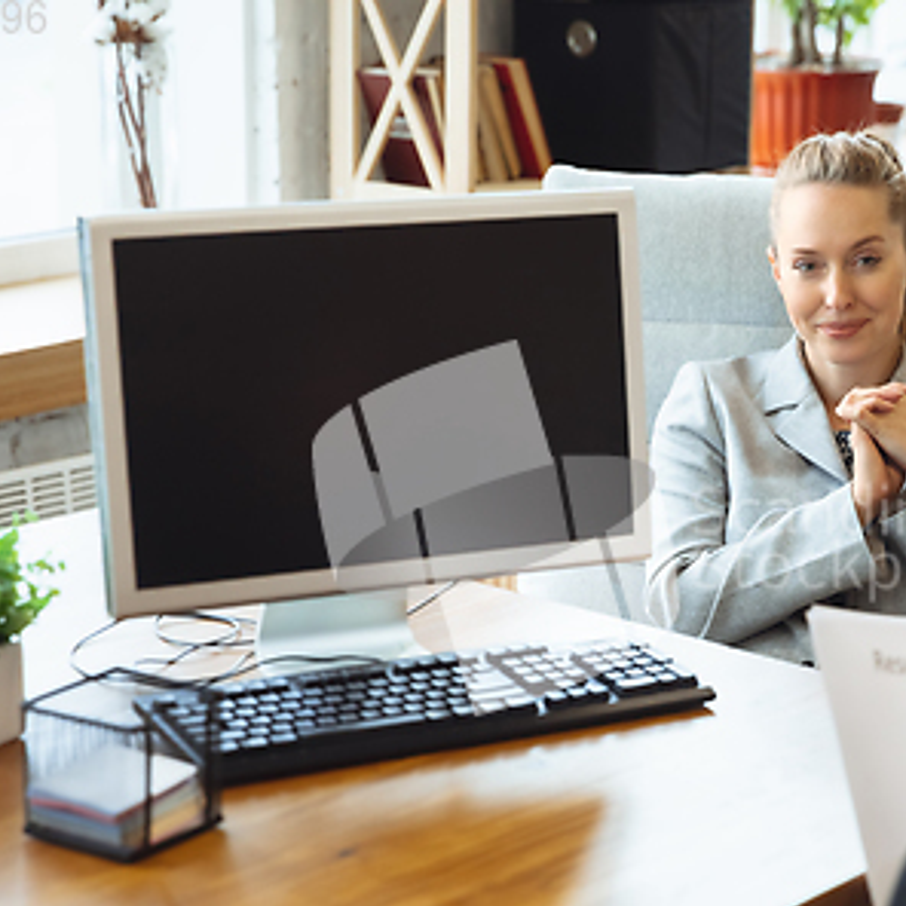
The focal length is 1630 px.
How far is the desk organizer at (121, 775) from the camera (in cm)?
113.0
